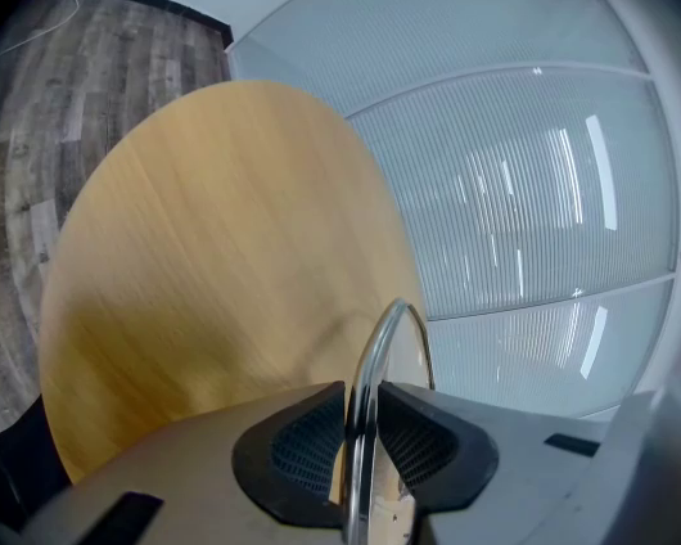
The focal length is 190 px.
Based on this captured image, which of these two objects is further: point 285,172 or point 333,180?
point 333,180

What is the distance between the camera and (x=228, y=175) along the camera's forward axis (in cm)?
11.9

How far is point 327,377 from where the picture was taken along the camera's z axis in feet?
0.525

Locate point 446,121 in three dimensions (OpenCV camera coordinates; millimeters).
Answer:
(421, -640, 637)

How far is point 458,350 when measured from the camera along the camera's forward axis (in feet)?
2.936

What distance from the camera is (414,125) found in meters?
0.697

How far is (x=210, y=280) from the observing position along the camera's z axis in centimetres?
9.7

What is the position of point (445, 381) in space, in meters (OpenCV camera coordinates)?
(0.639, 0.661, 0.976)

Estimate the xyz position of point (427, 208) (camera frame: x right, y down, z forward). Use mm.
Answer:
(373, -284, 785)

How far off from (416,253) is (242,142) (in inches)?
33.32

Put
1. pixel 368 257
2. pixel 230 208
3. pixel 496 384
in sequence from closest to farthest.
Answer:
pixel 230 208 < pixel 368 257 < pixel 496 384

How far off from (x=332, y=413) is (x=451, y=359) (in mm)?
1132

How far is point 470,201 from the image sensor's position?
2.286ft

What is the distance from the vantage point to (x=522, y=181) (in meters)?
0.573

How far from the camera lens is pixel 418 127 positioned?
2.277ft

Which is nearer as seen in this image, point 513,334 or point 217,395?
point 217,395

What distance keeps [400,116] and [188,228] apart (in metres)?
0.959

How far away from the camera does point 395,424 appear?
0.075 m

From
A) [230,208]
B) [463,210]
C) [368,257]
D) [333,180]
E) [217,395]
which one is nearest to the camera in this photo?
[217,395]

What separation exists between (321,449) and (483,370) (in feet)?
4.067

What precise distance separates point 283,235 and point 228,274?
0.062m

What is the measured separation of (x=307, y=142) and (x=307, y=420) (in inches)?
10.93

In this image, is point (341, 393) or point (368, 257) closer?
point (341, 393)
